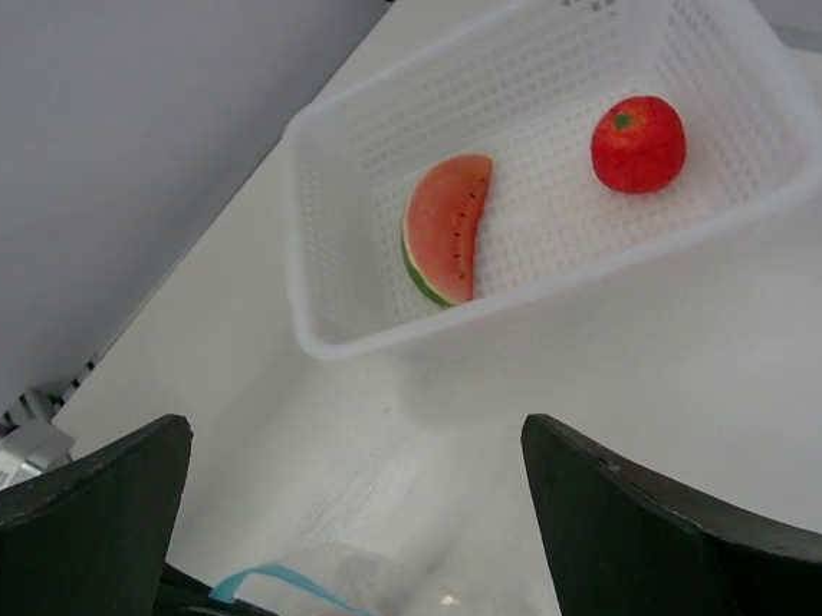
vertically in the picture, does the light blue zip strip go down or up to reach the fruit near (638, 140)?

up

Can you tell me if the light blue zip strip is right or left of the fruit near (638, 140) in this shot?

left

